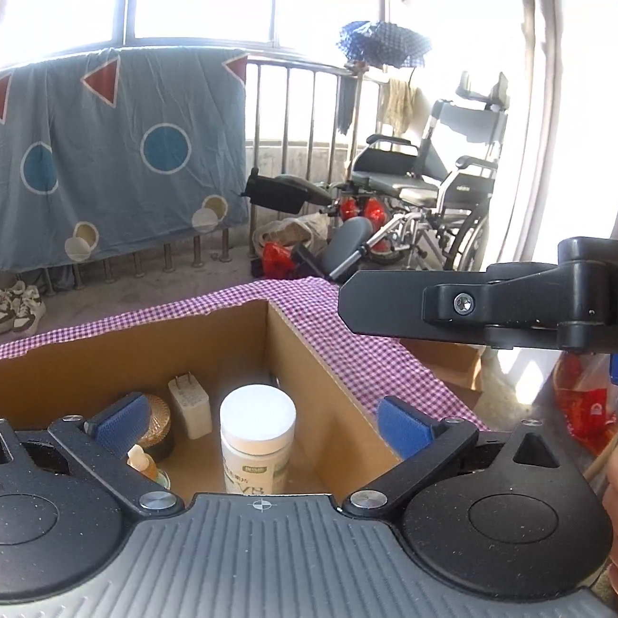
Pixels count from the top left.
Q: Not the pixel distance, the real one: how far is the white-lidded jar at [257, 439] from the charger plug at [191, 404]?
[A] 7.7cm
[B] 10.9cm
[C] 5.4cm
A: [B]
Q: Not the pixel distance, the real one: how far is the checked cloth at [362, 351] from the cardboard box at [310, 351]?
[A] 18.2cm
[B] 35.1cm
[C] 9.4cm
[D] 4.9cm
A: [A]
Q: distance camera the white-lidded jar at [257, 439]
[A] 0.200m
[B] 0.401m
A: [A]
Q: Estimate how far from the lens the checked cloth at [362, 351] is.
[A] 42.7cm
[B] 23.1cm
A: [A]
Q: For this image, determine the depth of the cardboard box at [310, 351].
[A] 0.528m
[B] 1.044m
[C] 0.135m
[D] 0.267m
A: [D]
